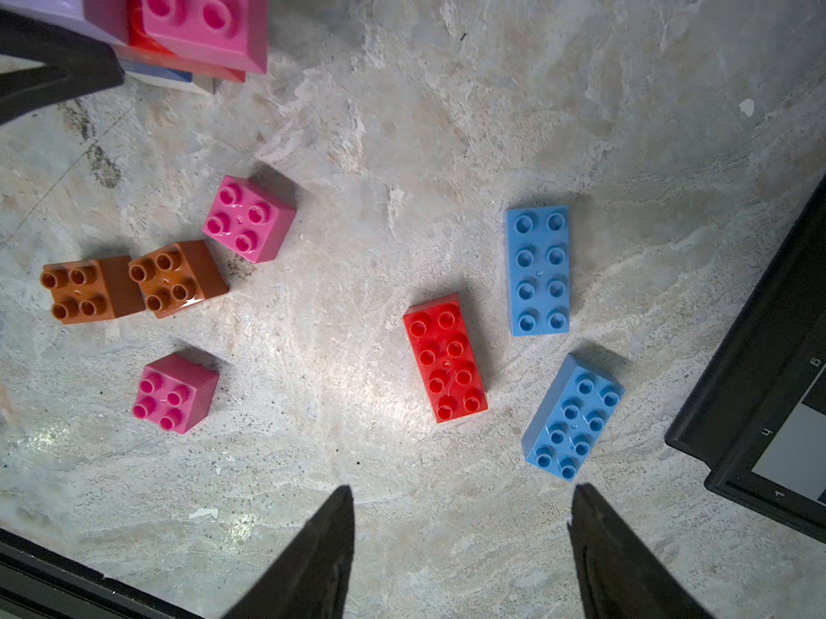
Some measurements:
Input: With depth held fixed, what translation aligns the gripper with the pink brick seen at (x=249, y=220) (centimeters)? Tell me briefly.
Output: Adjust 10.6 cm left and 4.5 cm up.
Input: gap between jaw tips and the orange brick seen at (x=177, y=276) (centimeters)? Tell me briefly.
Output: Around 18.7 cm to the orange brick seen at (x=177, y=276).
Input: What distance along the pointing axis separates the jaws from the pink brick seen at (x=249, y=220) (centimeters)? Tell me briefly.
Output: 11.1 cm more.
